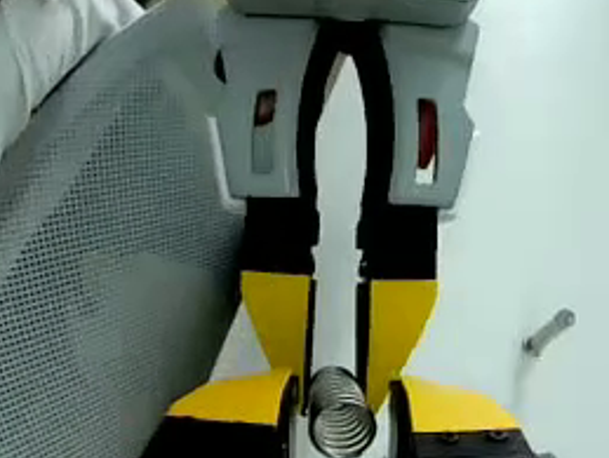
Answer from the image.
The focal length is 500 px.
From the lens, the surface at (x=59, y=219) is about 0.272m away.
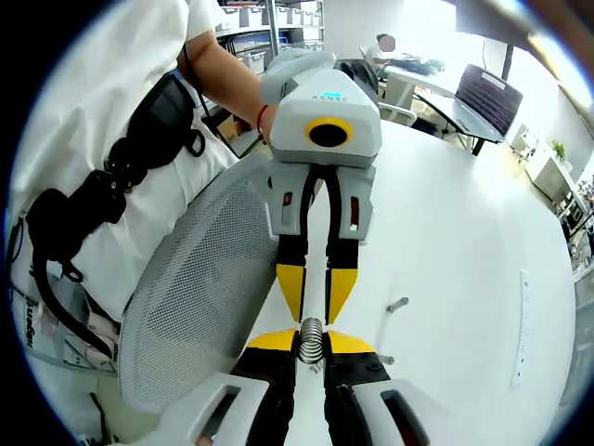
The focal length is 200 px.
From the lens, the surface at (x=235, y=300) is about 0.295m away.
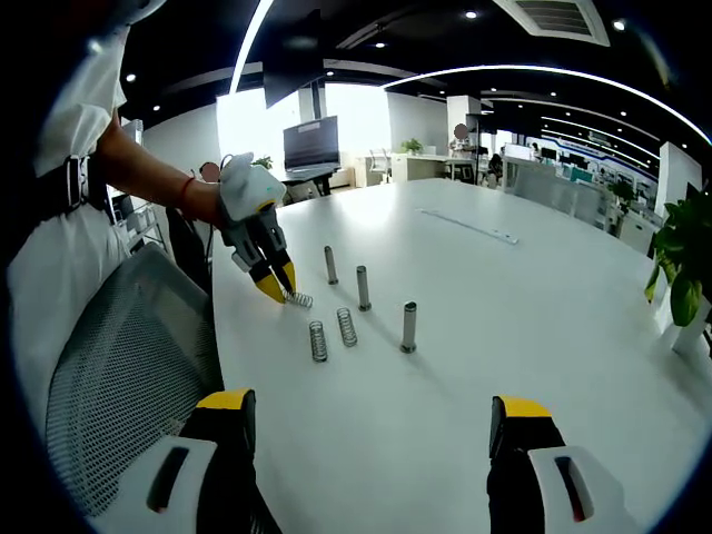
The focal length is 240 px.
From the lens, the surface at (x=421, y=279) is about 0.350m away.
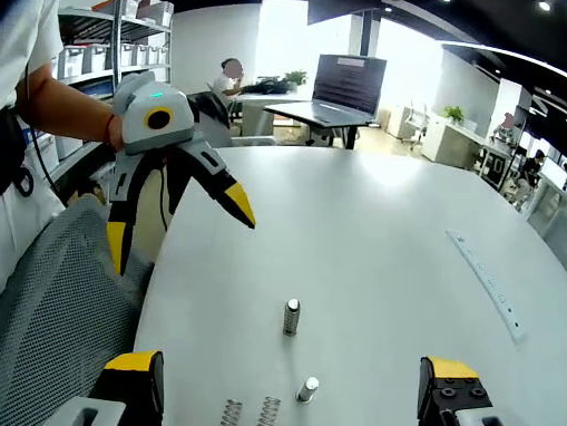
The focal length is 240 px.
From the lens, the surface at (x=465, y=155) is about 3.036m away.
